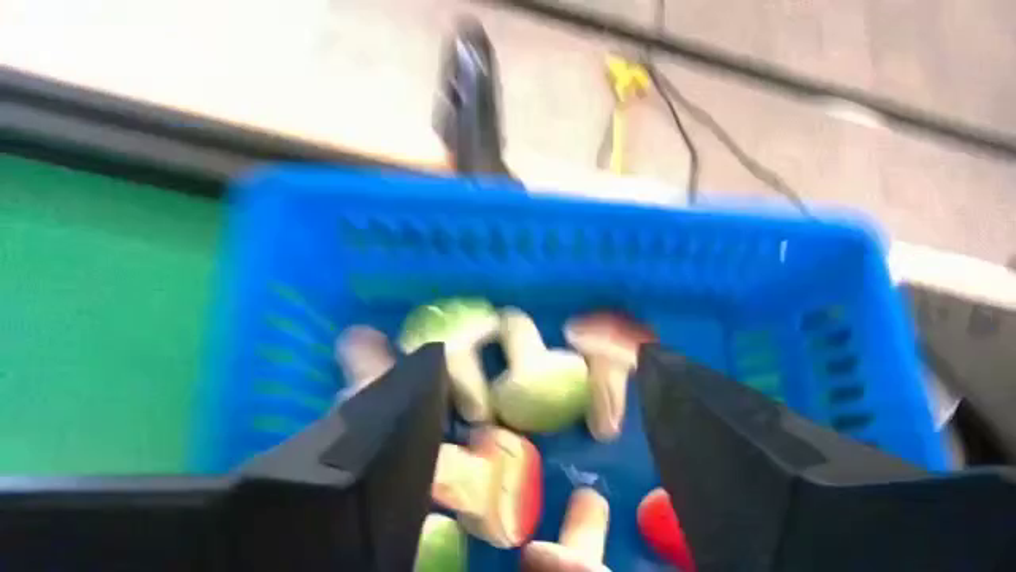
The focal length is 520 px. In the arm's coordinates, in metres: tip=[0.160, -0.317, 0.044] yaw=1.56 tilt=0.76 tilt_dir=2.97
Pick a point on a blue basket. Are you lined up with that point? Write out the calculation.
Blue basket: pixel (556, 256)
Spot straight below the gripper: (533, 392)
Error right in the picture ≈ 0.004 m
Error up in the picture ≈ 0.033 m
Picture right, in the arm's axes = (cos(yaw), sin(yaw)) = (cos(1.56), sin(1.56)) = (0.011, 1.000)
Picture up, in the arm's axes = (-sin(yaw), cos(yaw)) = (-1.000, 0.011)
Move = error right × picture right + error up × picture up = 0.004 × (0.011, 1.000) + 0.033 × (-1.000, 0.011) = (-0.033, 0.004) m
New position = tip + move = (0.160, -0.317) + (-0.033, 0.004) = (0.127, -0.313) m
Distance to move = √((-0.033)² + 0.004²) = 0.033 m
Lined up (within 0.02 m)? 0.033 ≥ 0.02, so no
